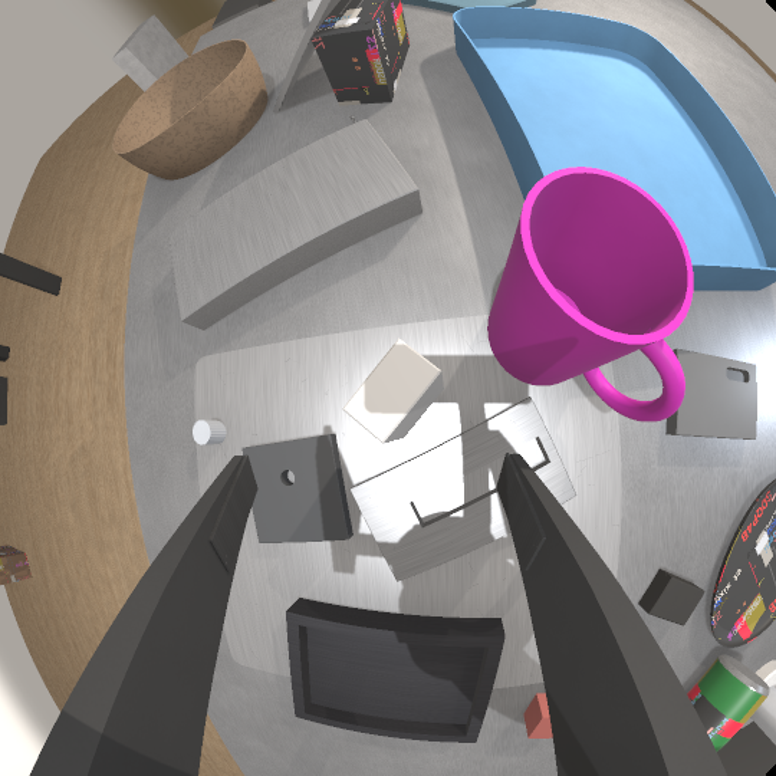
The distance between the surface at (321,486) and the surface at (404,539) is 6.0 centimeters.
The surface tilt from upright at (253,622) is 90 degrees.
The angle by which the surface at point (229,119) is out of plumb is 8 degrees.
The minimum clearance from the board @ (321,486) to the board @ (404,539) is 0.6 centimeters.
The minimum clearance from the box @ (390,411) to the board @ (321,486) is 2.9 centimeters.
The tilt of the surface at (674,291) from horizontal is 90 degrees.
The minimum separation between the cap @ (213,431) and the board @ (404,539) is 10.2 centimeters.
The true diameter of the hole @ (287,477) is 1.0 centimeters.
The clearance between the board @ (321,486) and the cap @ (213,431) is 2.3 centimeters.
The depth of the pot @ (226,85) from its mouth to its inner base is 6.7 centimeters.
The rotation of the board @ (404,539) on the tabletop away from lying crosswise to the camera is 27 degrees.
